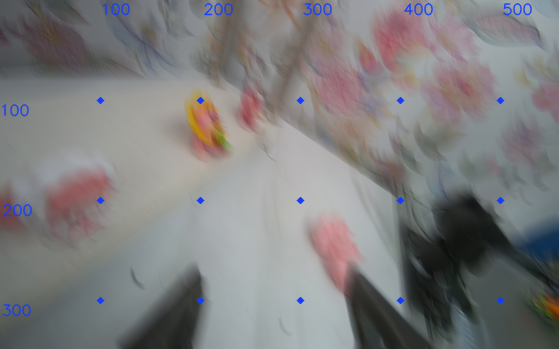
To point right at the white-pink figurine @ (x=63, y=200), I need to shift 124 mm left and 21 mm up.
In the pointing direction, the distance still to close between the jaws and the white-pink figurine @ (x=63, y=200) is 36 mm.
